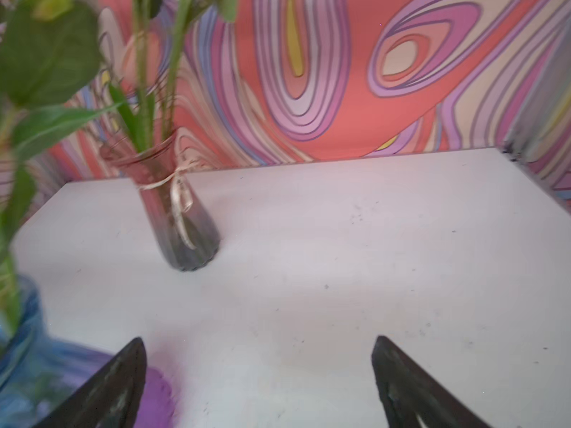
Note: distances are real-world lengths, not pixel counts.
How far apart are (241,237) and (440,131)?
48.9cm

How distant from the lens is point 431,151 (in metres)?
0.61

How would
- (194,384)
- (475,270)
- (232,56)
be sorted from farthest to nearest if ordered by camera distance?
(232,56) > (475,270) > (194,384)

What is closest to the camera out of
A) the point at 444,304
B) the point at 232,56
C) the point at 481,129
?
the point at 444,304

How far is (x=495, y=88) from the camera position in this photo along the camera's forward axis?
518 millimetres

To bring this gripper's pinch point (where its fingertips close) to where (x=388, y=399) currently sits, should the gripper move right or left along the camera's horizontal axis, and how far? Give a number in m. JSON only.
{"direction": "right", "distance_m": 0.049}

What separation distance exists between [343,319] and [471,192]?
33.7 centimetres

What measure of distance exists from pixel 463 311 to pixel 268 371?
252 millimetres

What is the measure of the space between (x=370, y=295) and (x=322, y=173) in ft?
0.93

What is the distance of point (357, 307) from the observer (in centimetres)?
34.0

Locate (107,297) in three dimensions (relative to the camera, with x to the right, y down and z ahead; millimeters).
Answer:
(-304, 134, 372)

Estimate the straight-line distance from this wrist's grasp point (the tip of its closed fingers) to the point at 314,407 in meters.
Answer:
0.23

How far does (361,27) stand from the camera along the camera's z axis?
46.2cm

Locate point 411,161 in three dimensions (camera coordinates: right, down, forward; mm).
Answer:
(267, -108, 558)

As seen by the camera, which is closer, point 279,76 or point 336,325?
point 336,325

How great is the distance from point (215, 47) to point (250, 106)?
0.426ft

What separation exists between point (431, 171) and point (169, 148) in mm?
498

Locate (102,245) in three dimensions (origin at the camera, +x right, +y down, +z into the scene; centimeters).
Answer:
(-38.6, 6.2, 45.8)

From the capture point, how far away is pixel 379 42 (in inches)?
18.75

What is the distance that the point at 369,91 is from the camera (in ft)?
1.73

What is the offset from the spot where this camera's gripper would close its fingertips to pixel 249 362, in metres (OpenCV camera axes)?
(-0.034, 0.125, 0.206)

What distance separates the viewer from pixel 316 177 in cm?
55.1

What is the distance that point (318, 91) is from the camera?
529 mm

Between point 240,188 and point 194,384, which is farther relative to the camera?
point 240,188

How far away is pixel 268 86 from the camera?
52.4 cm

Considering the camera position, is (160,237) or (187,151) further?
(187,151)

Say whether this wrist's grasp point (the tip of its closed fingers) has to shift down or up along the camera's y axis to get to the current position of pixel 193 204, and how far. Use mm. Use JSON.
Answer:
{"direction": "up", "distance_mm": 63}
